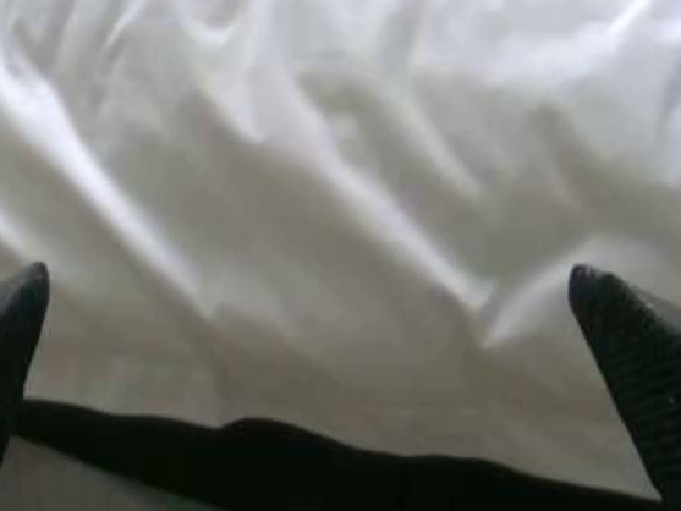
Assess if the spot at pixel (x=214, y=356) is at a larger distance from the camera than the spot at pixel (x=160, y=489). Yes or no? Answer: no
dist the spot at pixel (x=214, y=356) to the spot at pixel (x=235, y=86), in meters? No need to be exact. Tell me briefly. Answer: About 0.13 m.
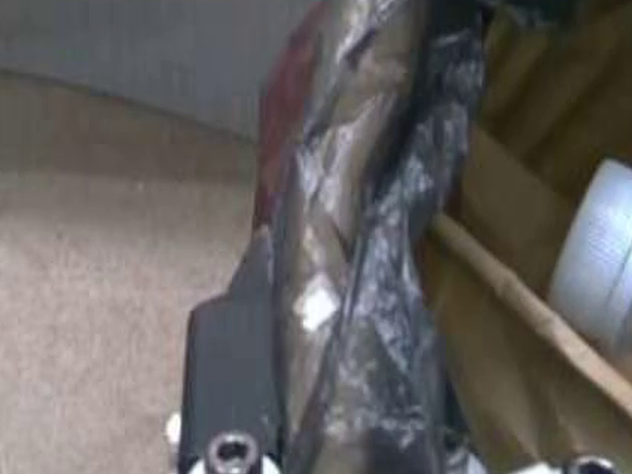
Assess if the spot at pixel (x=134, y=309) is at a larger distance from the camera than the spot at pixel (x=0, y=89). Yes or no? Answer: no
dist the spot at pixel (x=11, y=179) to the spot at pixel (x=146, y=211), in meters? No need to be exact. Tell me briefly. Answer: About 0.14 m.
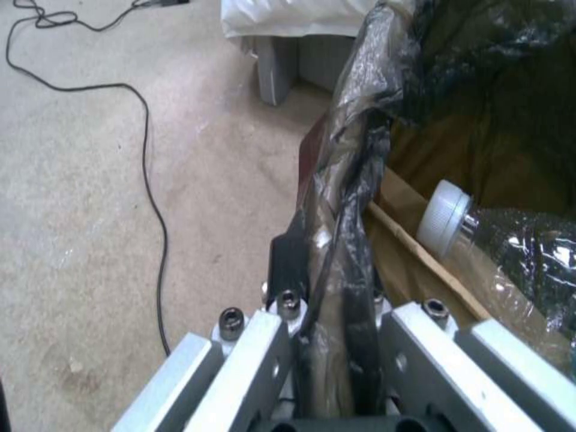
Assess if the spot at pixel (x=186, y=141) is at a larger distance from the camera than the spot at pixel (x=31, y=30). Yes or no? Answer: no
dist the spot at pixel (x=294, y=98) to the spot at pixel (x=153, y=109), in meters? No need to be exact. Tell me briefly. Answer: About 0.40 m.
